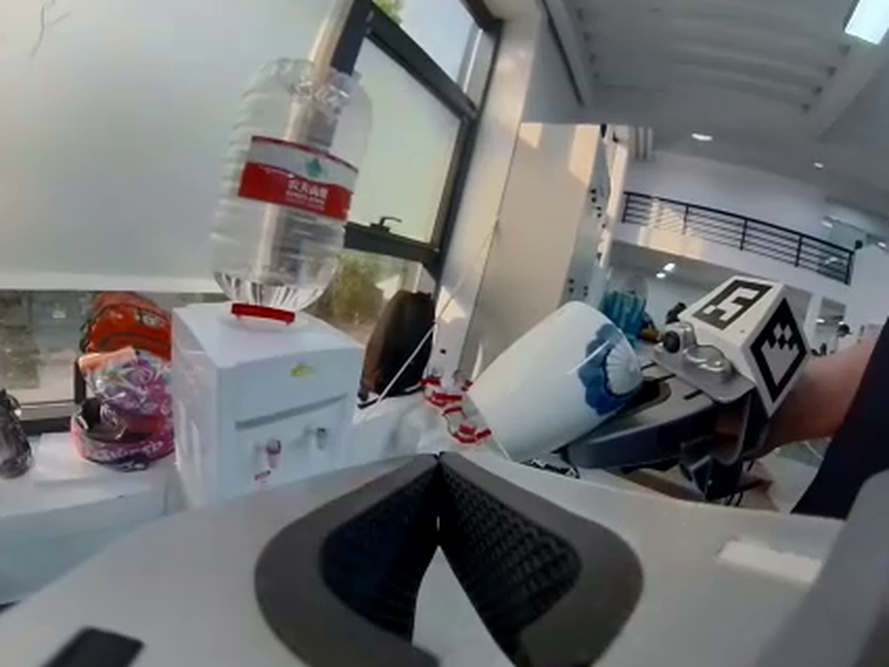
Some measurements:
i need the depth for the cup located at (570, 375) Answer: 7 in
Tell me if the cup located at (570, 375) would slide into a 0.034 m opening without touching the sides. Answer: Nope
